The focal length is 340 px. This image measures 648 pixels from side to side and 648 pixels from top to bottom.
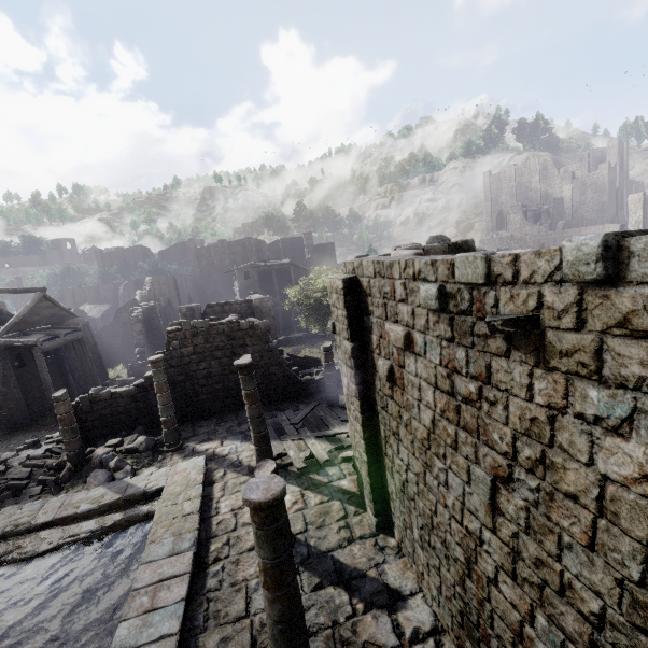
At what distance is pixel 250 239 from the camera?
184 feet

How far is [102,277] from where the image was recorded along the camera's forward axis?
6841 cm

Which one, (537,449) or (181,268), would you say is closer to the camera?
(537,449)

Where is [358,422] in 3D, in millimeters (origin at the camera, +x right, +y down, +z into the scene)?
(867, 2407, 8444)

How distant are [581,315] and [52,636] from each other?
37.7 feet

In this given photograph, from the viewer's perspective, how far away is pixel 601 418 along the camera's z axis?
113 inches

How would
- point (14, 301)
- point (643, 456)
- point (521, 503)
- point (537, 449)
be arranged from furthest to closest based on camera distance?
point (14, 301)
point (521, 503)
point (537, 449)
point (643, 456)

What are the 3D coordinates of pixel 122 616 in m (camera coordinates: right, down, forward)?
(-4.09, 5.94, 7.18)

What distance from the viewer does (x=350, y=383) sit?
851 centimetres

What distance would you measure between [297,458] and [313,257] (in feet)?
157

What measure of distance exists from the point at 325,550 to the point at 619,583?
22.7 feet

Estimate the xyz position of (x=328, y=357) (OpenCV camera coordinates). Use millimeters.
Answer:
(241, 1537, 15707)

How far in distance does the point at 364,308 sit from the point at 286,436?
27.4 ft

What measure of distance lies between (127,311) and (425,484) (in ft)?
128

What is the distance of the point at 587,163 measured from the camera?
61.9m

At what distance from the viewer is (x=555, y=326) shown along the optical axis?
3.16 metres

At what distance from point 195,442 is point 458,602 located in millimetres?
11884

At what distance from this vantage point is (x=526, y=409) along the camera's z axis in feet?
12.0

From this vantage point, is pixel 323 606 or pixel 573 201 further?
pixel 573 201

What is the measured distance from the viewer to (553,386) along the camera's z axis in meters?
3.29

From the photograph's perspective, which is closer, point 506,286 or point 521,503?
point 506,286

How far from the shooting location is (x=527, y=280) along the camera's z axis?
11.1ft

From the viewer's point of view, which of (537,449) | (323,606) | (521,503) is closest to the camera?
(537,449)
